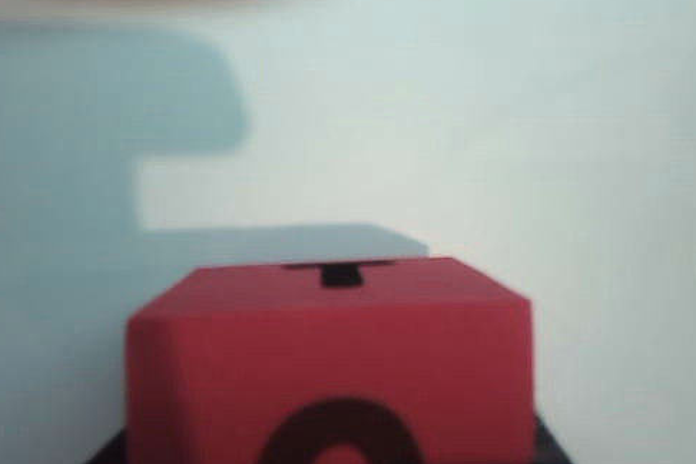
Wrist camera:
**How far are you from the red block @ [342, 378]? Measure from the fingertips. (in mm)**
21mm, roughly.

